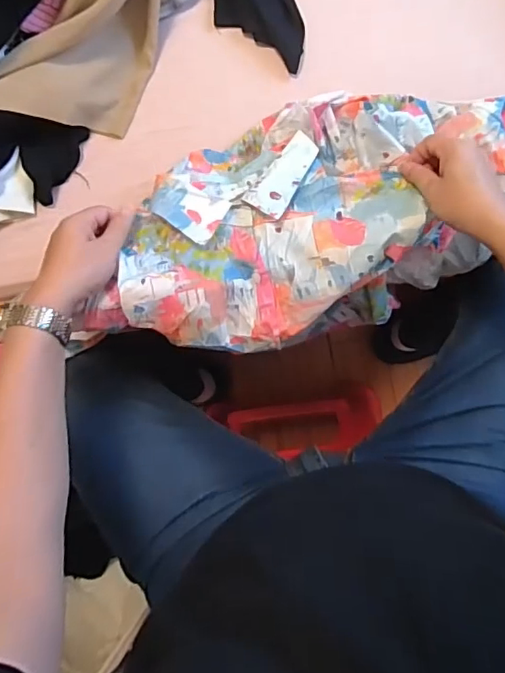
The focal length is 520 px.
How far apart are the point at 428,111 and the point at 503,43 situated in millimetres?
216

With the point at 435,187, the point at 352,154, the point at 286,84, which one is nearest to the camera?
the point at 435,187

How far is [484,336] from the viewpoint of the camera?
0.647 m

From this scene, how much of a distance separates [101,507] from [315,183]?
43.8cm

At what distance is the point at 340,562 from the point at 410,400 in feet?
1.078

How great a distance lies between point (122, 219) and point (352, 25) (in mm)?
456

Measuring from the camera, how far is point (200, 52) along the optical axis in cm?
65.4

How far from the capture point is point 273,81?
0.648 meters

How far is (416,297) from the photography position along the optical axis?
1037 mm

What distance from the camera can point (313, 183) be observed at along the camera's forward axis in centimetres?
56.7

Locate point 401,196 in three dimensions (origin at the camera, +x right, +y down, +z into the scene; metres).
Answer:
(0.164, -0.156, 0.550)

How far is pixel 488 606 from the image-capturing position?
1.041 ft

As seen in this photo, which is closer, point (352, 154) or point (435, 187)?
point (435, 187)

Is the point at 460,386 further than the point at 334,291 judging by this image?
Yes

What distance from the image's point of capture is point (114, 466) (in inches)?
25.05

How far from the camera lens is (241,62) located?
64.9 cm

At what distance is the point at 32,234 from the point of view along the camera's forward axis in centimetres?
68.2

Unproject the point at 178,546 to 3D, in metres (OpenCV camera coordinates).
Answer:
(-0.077, 0.216, 0.615)

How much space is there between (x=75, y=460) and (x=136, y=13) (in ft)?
1.821

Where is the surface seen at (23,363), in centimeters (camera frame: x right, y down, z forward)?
(-19.5, 1.8, 47.6)

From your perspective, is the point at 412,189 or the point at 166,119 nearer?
the point at 412,189

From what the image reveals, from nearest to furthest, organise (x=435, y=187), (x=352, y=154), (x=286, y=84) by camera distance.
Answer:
(x=435, y=187), (x=352, y=154), (x=286, y=84)

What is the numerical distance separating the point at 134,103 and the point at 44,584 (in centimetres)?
53.5
